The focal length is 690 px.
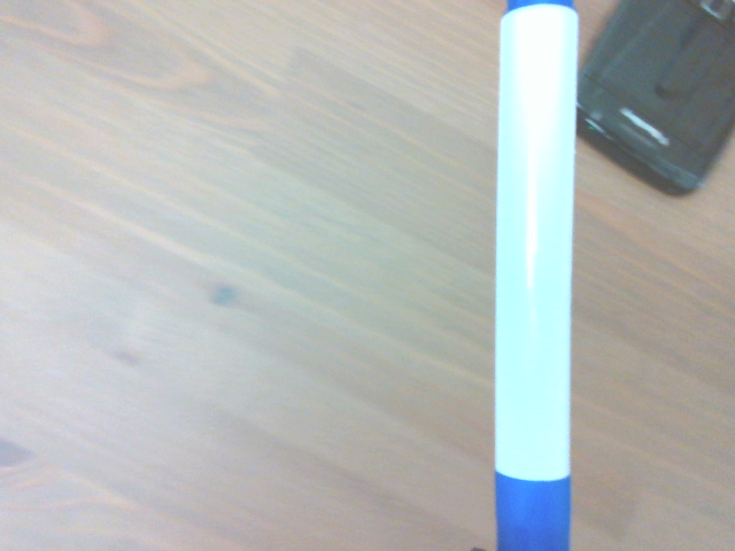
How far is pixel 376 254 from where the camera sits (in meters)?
0.27

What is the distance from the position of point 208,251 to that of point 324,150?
5.8 cm

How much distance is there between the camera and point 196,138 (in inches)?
10.35

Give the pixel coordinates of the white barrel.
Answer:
(534, 251)

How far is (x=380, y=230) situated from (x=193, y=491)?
0.398 feet

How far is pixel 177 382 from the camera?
0.862ft

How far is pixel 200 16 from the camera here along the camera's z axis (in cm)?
26.3

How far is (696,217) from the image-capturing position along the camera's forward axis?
0.27 meters

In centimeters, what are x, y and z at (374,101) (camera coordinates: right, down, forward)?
(0.2, -6.4, 26.6)

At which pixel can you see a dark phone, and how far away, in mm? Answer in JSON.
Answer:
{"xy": [662, 99], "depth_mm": 259}

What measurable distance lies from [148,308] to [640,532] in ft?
0.67

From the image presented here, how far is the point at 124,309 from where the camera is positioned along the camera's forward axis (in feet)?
0.86

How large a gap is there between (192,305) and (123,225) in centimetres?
3.9

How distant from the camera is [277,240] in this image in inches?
10.41

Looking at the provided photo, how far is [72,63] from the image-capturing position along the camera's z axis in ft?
0.85

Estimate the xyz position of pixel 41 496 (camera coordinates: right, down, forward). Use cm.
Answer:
(-12.2, 8.5, 26.1)
